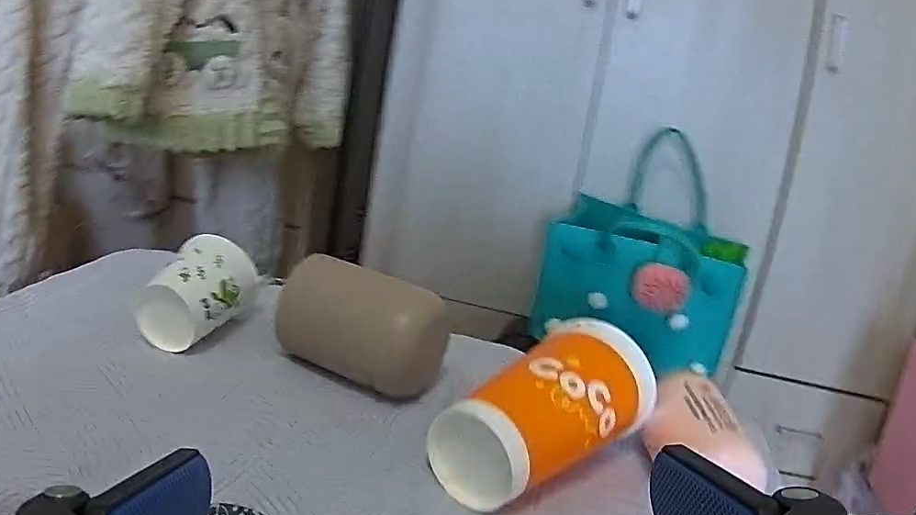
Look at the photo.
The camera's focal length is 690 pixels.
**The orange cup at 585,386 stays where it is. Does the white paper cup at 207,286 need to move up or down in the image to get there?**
down

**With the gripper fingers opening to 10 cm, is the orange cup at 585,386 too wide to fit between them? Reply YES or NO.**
NO

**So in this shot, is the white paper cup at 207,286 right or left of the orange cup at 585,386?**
left

